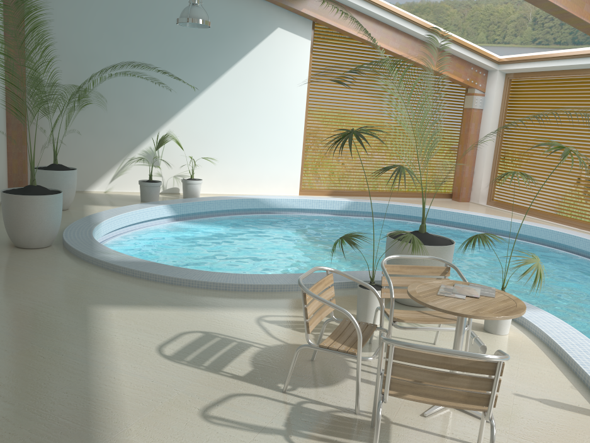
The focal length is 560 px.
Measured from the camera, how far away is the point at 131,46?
10.4 metres

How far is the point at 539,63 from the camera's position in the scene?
11.5 m

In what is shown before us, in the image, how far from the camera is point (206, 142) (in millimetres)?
11287

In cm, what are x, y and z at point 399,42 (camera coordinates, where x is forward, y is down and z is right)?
(1201, -381, 223)

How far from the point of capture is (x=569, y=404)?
370 centimetres

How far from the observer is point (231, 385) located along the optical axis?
3.58 meters

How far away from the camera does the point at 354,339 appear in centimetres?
357

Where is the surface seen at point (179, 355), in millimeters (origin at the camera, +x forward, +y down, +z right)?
(3948, 955, -825)

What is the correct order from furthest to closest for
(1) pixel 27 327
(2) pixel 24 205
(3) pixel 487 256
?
(3) pixel 487 256 > (2) pixel 24 205 > (1) pixel 27 327

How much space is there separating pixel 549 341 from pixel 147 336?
328 centimetres

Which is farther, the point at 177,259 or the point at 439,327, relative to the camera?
the point at 177,259

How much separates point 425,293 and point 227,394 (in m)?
1.37

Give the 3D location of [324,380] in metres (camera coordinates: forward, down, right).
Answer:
(3.75, 1.07, 0.20)

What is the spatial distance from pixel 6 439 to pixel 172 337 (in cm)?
155

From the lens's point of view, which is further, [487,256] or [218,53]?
[218,53]

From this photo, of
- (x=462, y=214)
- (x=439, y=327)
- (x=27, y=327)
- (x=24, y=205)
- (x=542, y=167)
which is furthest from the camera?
(x=542, y=167)

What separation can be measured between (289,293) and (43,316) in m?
2.25

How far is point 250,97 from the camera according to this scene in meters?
11.4

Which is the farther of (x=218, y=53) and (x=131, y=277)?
(x=218, y=53)

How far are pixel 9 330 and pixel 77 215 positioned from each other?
14.9 ft

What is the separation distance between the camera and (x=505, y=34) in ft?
56.6

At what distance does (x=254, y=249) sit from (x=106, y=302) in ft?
11.6

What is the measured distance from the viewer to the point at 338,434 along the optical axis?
3.12m
